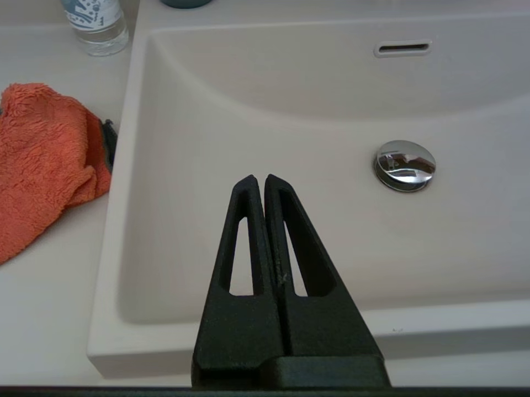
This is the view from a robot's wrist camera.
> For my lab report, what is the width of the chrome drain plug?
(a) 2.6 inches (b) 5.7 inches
(a)
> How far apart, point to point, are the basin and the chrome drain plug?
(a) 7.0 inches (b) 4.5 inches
(a)
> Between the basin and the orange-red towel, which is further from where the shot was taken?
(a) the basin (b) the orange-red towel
(a)
